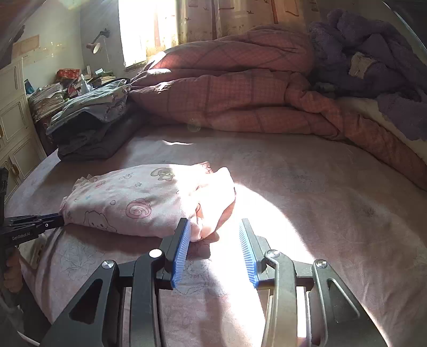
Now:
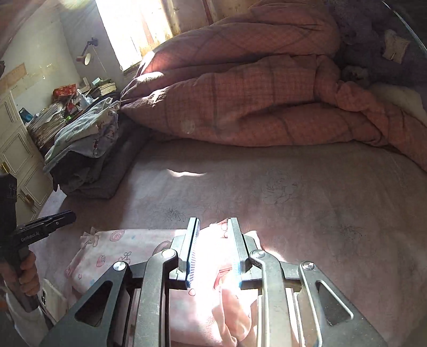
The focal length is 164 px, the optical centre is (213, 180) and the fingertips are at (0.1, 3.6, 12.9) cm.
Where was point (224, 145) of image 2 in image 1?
[210, 128]
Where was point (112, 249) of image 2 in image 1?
[112, 177]
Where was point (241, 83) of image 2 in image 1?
[229, 85]
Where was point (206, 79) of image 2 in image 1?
[204, 79]
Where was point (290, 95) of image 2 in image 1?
[264, 97]
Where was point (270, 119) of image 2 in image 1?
[247, 113]
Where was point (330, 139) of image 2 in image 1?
[292, 130]
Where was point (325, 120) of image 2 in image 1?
[290, 116]
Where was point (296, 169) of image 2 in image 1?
[262, 145]
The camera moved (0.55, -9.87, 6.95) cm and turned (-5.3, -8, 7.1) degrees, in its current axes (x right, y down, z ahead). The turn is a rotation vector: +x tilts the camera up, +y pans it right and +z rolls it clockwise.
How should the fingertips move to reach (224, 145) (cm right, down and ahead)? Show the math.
Match in image 1: (210, 128)
Lens distortion: small
Corrected for the turn = (210, 128) rotated by (5.3, 8, -7.1) degrees = (226, 110)
Disparity in y = 110 - 145 = -35 px
Pixels from centre = 110 - 180 = -70 px
Depth = (focal length * move down - pixels from centre * move ahead) / disparity = (164 * (-9.87) - (-70) * 6.95) / (-35) = (-1618.68 - (-486.5)) / (-35) = -1132.18 / (-35) = 32.3 cm
Right of the camera = (x - centre x) * depth / focal length = (224 - 213) * 32.3 / 164 = 2.2 cm
Down from the camera = (y - centre y) * depth / focal length = (145 - 180) * 32.3 / 164 = -6.9 cm
From the fingertips = (right, down, depth) - fingertips = (2.2, -6.9, 32.3) - (0.1, 3.6, 12.9) = (2.1, -10.5, 19.4) cm
Is that point where the fingertips would close? no
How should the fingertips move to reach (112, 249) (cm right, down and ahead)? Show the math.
Match in image 1: (112, 177)
Lens distortion: too large to triangulate
Depth by eye: about 16.8 cm
Right of the camera: about -13.0 cm
Down from the camera: about 9.0 cm
From the fingertips = (right, down, depth) - fingertips = (-13.0, 9.0, 16.8) - (0.1, 3.6, 12.9) = (-13.1, 5.4, 3.9) cm
Is that point where the fingertips would close? no
